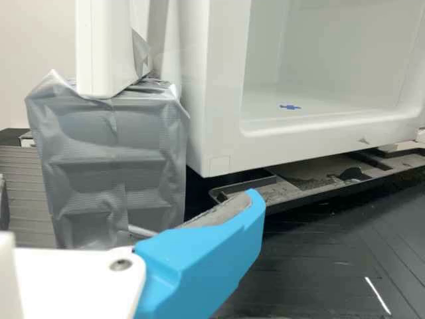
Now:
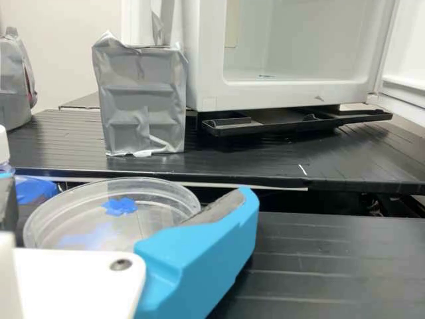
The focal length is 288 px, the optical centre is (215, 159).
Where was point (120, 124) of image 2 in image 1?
[80, 214]
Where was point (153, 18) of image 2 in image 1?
[134, 41]
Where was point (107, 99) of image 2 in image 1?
[57, 179]
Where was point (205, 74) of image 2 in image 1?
[214, 124]
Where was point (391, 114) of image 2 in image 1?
out of view
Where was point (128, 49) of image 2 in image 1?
[89, 101]
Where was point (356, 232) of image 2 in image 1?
out of view
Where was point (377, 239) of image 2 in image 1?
out of view
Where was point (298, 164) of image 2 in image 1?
[364, 277]
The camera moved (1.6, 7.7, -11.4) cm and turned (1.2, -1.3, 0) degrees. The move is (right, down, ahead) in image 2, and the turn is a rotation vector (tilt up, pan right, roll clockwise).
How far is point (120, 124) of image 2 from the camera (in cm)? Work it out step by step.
In image 1: (80, 214)
Lens distortion: small
Corrected for the turn = (80, 214) rotated by (-1.2, 1.3, 0) degrees = (87, 220)
Shift in y = 220 - 124 = 96 px
Pixels from centre = 220 - 159 = 61 px
Depth = (focal length · move down - pixels from centre · move ahead) / shift = (288 · 7.7 - 61 · (-11.4)) / 96 = (2217.6 - (-695.4)) / 96 = 2913 / 96 = 30.3 cm
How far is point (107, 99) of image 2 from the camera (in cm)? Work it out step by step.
In image 1: (57, 179)
Lens distortion: small
Corrected for the turn = (57, 179) rotated by (-1.2, 1.3, 0) degrees = (65, 185)
Shift in y = 185 - 99 = 86 px
Pixels from centre = 185 - 159 = 26 px
Depth = (focal length · move down - pixels from centre · move ahead) / shift = (288 · 7.7 - 26 · (-11.4)) / 86 = (2217.6 - (-296.4)) / 86 = 2514 / 86 = 29.2 cm
